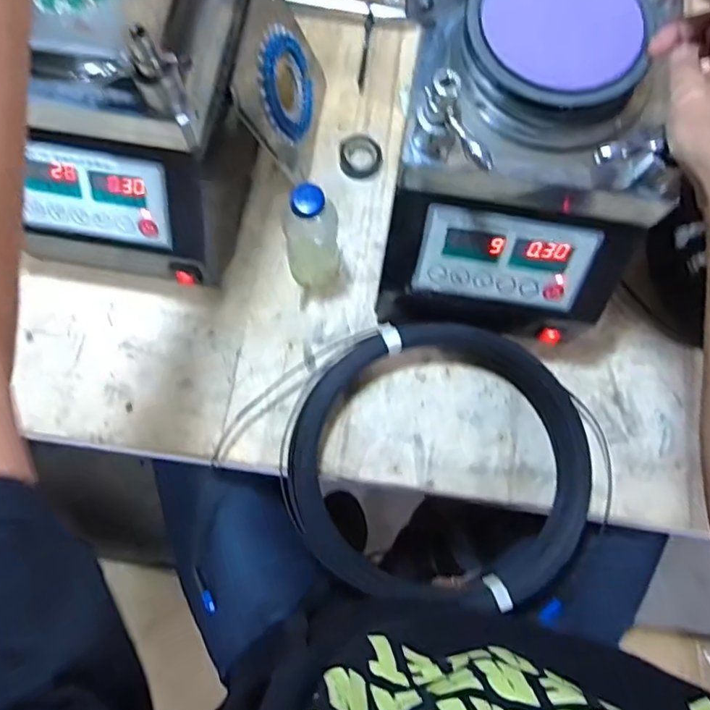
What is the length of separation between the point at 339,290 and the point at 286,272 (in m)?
0.066

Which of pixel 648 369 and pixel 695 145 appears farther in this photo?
pixel 648 369

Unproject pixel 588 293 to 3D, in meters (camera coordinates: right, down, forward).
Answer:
(0.223, -0.059, 0.538)

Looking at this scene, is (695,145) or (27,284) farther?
(27,284)

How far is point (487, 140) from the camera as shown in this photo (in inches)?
18.03

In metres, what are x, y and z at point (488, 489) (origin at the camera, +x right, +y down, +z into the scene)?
(0.147, 0.148, 0.622)

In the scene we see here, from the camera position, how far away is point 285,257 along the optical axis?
67.2 centimetres

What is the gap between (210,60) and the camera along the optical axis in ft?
1.672

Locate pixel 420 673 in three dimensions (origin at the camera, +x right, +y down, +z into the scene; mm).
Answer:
(40, 196, 348)

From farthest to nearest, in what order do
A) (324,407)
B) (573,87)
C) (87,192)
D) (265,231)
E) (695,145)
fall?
1. (265,231)
2. (324,407)
3. (87,192)
4. (573,87)
5. (695,145)

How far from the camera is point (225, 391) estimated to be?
0.638 meters

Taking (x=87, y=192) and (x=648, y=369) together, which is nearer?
(x=87, y=192)

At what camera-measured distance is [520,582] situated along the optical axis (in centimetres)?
56.9

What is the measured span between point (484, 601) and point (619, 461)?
21.8cm

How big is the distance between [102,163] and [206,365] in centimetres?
24.2

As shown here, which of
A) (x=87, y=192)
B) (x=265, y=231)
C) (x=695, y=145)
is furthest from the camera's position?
(x=265, y=231)

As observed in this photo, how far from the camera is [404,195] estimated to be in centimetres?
49.0

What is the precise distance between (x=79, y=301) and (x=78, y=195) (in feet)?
0.551

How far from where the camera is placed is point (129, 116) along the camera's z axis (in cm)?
45.9

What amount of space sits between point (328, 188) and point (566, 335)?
1.102ft

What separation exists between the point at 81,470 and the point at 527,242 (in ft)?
3.506

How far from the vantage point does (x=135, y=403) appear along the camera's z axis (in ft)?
2.065

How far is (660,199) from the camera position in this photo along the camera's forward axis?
0.449 meters
